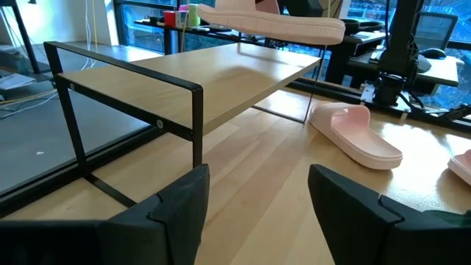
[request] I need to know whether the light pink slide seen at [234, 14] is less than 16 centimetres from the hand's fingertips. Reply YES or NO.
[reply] NO
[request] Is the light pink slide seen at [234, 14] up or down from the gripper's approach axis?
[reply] up
